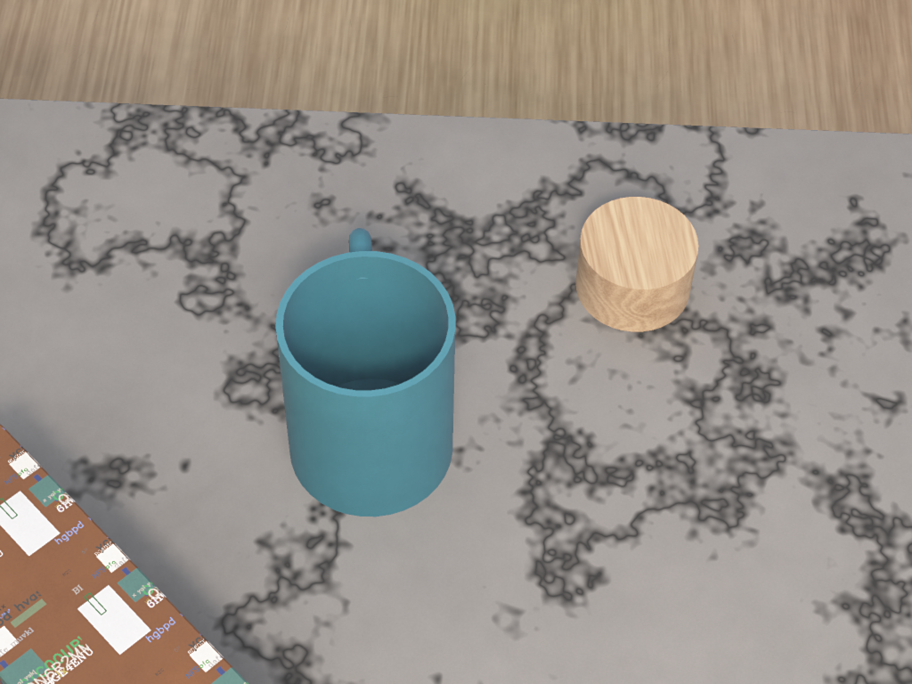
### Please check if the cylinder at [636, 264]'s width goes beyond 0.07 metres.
No

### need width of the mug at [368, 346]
0.072 metres

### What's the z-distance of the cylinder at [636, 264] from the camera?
0.872 metres

